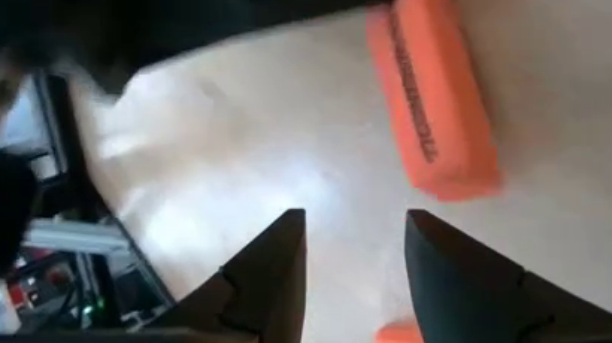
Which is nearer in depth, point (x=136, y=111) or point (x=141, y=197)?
point (x=136, y=111)

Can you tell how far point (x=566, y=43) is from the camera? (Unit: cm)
9.6

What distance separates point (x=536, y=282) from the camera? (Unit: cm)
7.2

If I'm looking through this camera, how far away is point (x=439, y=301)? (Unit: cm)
8.6

